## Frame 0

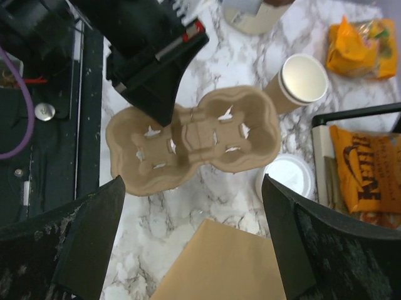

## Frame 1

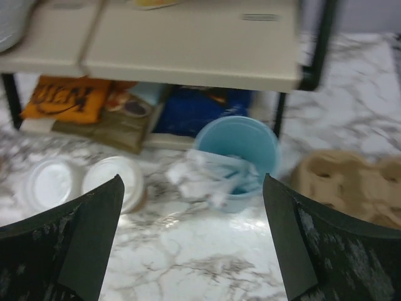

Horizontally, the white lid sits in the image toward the left.
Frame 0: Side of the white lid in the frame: right.
